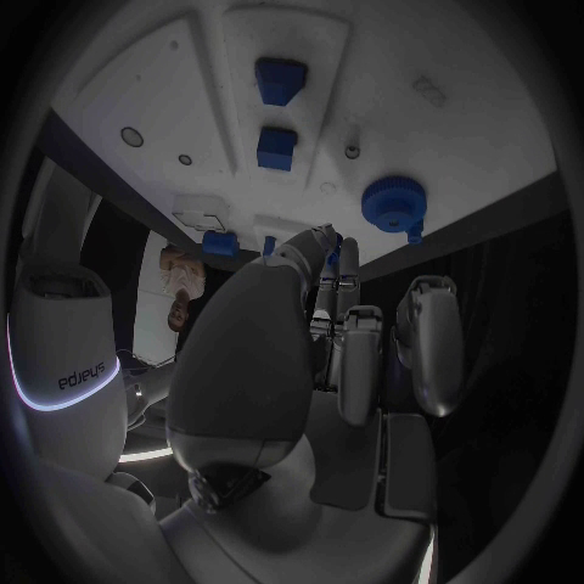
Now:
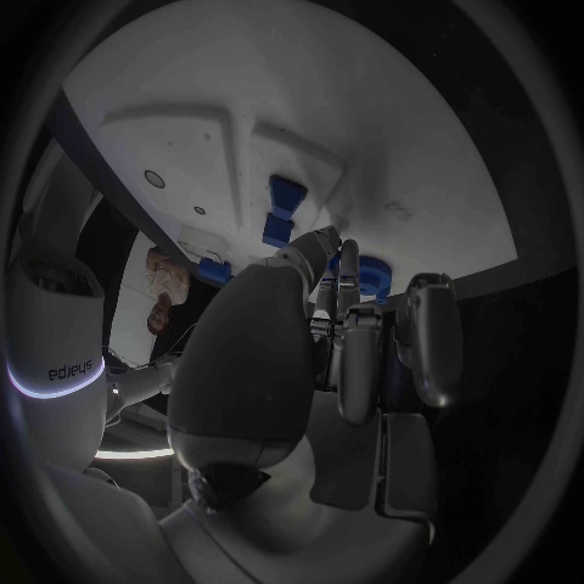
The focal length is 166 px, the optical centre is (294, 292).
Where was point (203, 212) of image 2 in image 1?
[190, 160]
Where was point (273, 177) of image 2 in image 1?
[258, 62]
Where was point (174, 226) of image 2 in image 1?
[169, 201]
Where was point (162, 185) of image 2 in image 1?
[140, 142]
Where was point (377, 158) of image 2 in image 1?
[390, 12]
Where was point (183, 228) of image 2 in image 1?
[176, 198]
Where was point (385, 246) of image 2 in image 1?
[416, 155]
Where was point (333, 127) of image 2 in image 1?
out of view
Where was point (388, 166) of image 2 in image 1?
[406, 21]
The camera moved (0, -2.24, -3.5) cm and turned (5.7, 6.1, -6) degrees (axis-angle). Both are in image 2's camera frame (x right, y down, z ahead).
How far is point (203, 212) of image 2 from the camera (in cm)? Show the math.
In image 1: (190, 160)
Lens distortion: too large to triangulate
Depth ≈ 13.6 cm
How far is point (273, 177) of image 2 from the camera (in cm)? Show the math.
In image 1: (258, 62)
Lens distortion: too large to triangulate
Depth ≈ 8.3 cm
